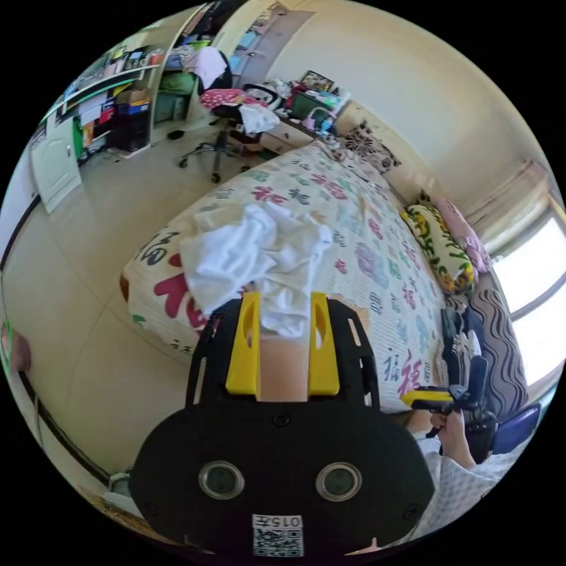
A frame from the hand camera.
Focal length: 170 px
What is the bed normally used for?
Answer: Sleeping or resting
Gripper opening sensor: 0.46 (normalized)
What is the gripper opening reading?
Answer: 0.46 (normalized)
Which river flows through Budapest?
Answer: The Danube
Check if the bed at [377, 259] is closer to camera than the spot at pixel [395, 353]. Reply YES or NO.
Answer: NO
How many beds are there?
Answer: One
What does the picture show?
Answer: A fisheye view of a bedroom where a black and yellow gripper is over a patterned bed with a white cloth on it, with a cluttered desk and shelves behind.
